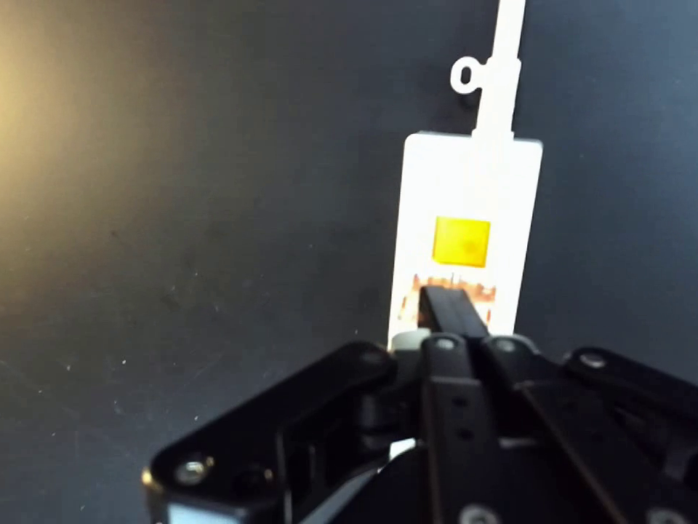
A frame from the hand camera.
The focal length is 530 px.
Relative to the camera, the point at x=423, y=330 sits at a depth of 15.1 centimeters.
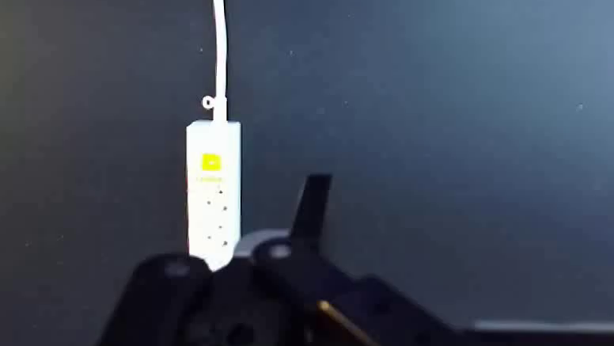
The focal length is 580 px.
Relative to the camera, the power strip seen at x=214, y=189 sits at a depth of 68.9 centimeters.
